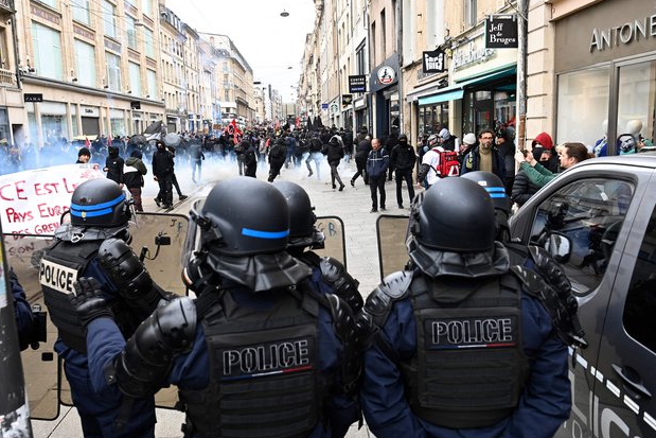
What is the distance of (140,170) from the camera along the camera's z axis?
11.7 metres

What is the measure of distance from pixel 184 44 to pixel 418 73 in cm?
5483

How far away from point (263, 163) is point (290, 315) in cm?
2619

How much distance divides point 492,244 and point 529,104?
910cm

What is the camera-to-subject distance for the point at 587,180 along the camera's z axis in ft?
9.37

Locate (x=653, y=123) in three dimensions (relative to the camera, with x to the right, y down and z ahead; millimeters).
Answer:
(4265, -1250, 7200)

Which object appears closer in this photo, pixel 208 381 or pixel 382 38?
pixel 208 381

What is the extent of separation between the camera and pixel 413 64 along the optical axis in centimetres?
1958

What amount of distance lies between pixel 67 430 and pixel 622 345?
3467 mm

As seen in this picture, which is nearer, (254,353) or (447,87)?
(254,353)

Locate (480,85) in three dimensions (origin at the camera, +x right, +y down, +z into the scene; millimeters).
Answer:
(3702, -3239, 13373)

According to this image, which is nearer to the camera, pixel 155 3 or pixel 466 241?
pixel 466 241

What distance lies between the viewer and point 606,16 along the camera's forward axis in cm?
797

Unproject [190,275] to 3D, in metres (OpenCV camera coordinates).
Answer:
(-0.50, 0.21, 2.03)

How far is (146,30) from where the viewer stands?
4806 centimetres

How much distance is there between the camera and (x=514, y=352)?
1.84 m

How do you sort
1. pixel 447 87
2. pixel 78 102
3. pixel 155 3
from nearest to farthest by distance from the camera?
pixel 447 87 < pixel 78 102 < pixel 155 3

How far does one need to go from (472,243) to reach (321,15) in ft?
216

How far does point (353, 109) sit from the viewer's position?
37.3 meters

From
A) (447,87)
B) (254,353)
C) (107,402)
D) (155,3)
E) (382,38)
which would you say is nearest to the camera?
(254,353)

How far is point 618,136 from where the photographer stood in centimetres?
802

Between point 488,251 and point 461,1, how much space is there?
13.6m

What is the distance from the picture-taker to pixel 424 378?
185 cm
